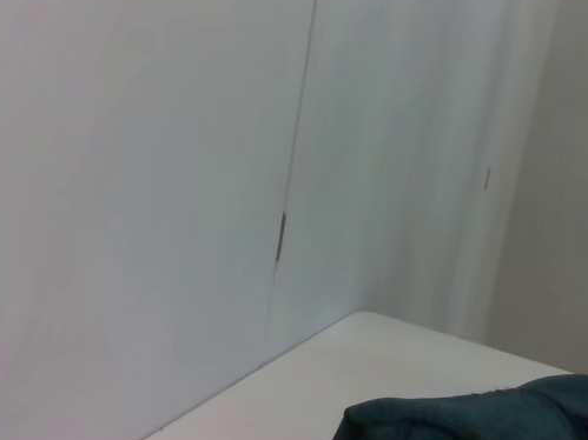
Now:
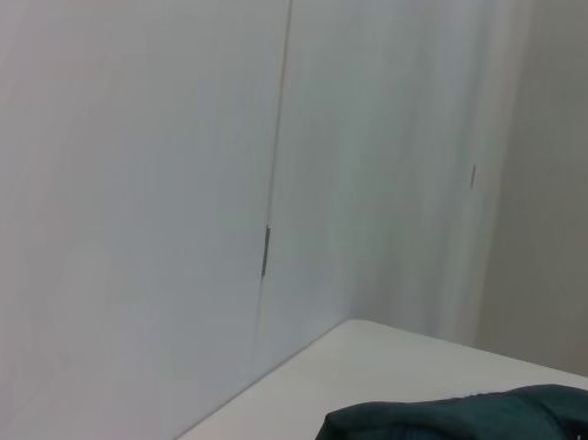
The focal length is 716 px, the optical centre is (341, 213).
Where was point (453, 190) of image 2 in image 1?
[466, 188]
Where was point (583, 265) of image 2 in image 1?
out of view
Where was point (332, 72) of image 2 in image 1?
[352, 67]
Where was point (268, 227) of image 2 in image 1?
[284, 213]
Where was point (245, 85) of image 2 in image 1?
[267, 76]
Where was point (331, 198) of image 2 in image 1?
[346, 190]
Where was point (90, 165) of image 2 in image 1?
[117, 145]
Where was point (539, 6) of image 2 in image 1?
[561, 10]
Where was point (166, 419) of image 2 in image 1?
[178, 394]
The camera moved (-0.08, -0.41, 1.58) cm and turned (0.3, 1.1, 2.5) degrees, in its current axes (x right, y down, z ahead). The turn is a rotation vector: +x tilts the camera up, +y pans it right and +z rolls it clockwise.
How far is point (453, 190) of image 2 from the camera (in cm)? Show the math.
Same point in image 1: (466, 188)
Lens distortion: small
With the camera's turn undone = (466, 188) rotated by (-0.3, -1.1, -2.5) degrees = (451, 187)
Parallax in y = 187 - 190 = -3 px, too small to triangulate
Estimated depth ≈ 113.4 cm
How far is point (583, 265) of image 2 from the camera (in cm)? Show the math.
Same point in image 1: out of view, so can't triangulate
Estimated depth ≈ 151.7 cm
